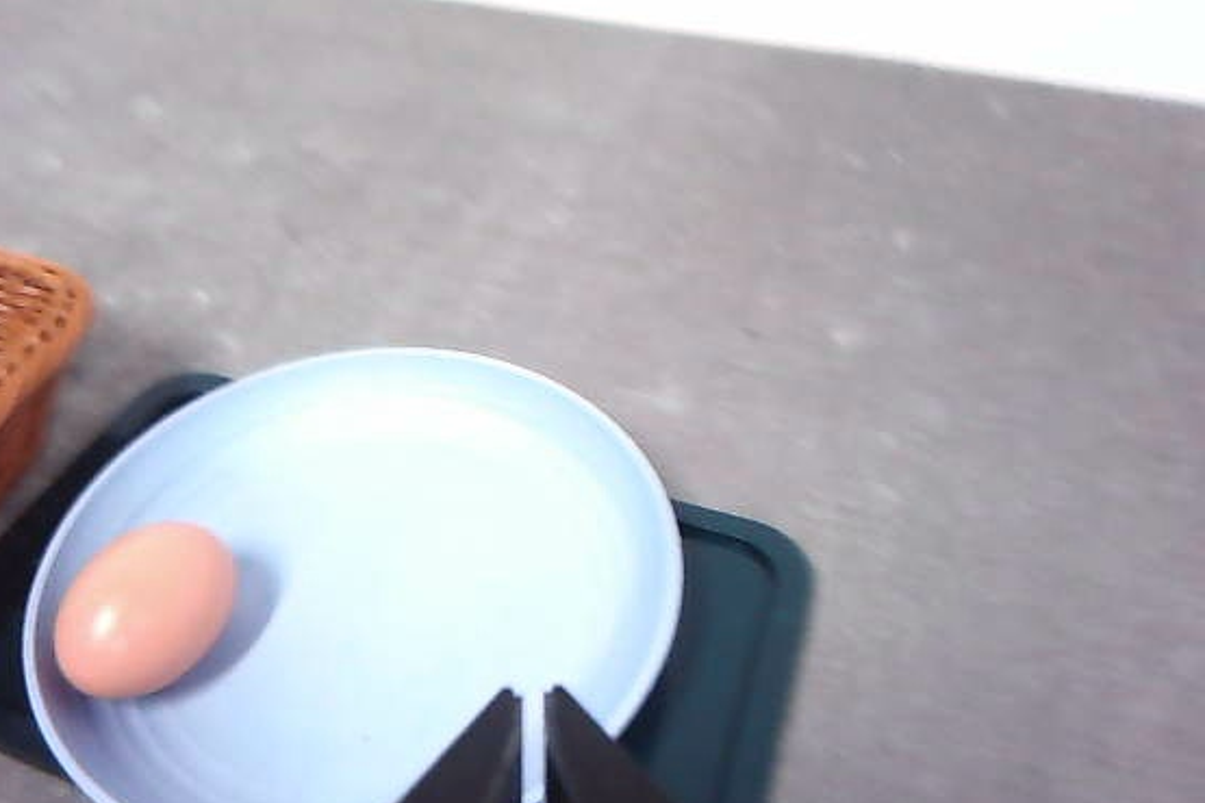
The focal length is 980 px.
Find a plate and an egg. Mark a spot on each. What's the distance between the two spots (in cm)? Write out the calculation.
Plate: at (357, 593), depth ≈ 32.5 cm
Egg: at (144, 606), depth ≈ 28.0 cm
Gap across the image ≈ 5.2 cm
Depth gap = 32.5 − 28.0 = 4.5 cm
Total distance = √(gap across the image² + depth gap²) = √(5.2² + 4.5²) = 6.9 cm
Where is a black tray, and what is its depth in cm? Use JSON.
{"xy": [739, 615], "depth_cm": 32.4}
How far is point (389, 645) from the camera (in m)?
0.31
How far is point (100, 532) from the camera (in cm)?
32.5
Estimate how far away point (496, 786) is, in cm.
9.5
